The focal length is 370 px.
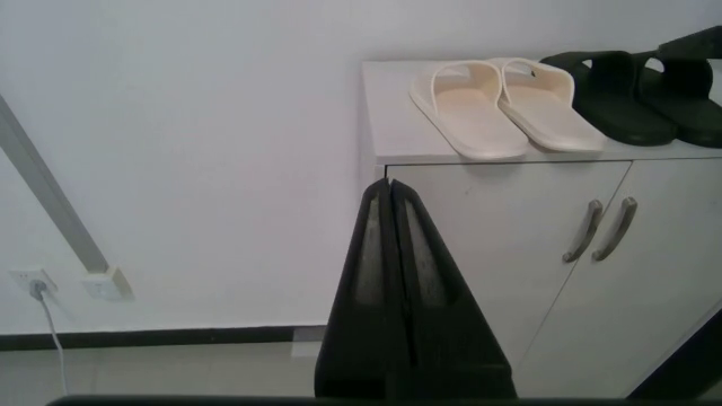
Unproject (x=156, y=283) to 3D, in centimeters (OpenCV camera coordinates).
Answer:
(-46.4, 17.5, 83.3)

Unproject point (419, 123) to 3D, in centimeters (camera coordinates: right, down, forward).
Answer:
(6.4, -8.9, 38.9)

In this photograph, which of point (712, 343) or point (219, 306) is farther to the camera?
point (219, 306)

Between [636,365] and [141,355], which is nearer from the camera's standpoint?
[636,365]

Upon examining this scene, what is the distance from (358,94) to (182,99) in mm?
282

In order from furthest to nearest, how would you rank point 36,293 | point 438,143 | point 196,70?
point 36,293, point 196,70, point 438,143

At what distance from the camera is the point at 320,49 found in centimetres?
55.3

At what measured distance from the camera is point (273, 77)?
0.57 m

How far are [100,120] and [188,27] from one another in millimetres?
223

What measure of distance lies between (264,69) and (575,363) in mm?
730

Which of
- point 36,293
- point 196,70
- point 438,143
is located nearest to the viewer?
point 438,143

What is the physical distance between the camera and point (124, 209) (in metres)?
0.70

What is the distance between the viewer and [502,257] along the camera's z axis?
1.452 ft

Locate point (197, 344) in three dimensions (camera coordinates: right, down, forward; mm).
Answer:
(-430, 366, 971)

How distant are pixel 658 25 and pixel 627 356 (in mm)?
560

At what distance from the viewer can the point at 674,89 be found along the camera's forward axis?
435 mm

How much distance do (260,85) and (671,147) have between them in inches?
21.26

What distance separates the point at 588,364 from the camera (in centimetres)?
64.9

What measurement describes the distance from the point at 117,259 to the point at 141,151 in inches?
11.53

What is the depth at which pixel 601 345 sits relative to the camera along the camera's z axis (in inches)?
23.83

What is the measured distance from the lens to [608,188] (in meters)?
0.39

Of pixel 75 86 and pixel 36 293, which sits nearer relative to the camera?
pixel 75 86

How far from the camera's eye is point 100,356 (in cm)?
94.9
